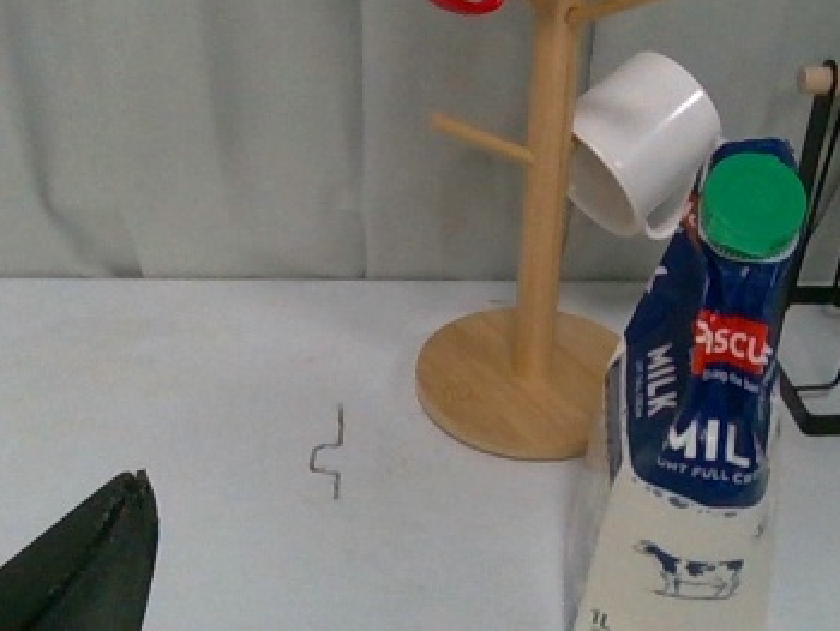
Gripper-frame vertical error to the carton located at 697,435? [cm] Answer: For the arm to point straight at the carton located at 697,435, its up/down shift in gripper coordinates is 11.7 cm down.
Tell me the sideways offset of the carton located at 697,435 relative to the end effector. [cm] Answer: The arm's lateral step to align the jaws with the carton located at 697,435 is 6.8 cm to the right.
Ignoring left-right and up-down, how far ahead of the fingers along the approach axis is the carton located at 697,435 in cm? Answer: The forward distance from the fingertips along the gripper's axis to the carton located at 697,435 is 15.1 cm.
